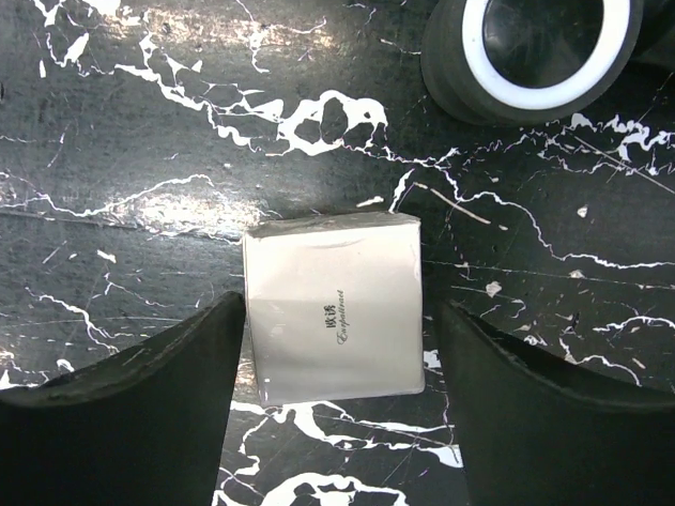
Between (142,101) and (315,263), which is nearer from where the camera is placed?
(315,263)

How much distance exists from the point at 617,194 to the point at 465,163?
66 millimetres

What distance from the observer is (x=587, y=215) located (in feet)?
0.57

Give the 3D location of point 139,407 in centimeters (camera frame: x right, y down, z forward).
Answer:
(-3.5, 2.7, 7.4)

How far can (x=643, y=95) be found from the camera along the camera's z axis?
0.17 metres

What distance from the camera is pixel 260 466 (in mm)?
195

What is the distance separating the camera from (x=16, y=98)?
0.17 metres

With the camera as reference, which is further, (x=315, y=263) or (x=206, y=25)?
(x=206, y=25)

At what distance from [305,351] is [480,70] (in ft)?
0.33

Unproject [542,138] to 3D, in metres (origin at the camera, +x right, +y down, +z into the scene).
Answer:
(0.084, -0.047, 0.169)

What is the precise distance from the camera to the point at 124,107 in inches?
6.64

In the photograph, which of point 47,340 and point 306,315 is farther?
point 47,340

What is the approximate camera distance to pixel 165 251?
0.18 meters

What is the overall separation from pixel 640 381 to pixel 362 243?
0.507 ft

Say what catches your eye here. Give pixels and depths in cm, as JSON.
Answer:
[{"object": "luggage wheel", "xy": [546, 48], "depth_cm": 11.9}, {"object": "small white box", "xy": [332, 305], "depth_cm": 13.2}]

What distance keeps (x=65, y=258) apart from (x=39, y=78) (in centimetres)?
7.3

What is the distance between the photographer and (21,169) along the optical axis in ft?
0.57

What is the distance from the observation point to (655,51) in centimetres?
13.6
